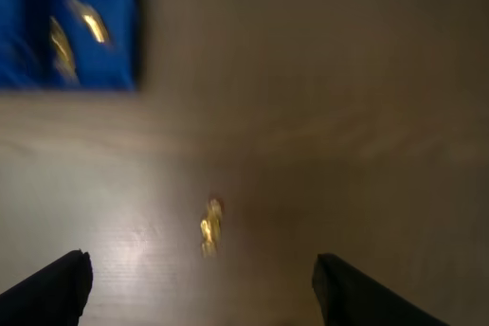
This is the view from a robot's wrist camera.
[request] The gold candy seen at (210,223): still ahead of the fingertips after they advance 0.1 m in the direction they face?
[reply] Yes
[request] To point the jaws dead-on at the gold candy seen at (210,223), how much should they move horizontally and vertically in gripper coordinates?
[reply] Right 0.001 m and down 0.155 m
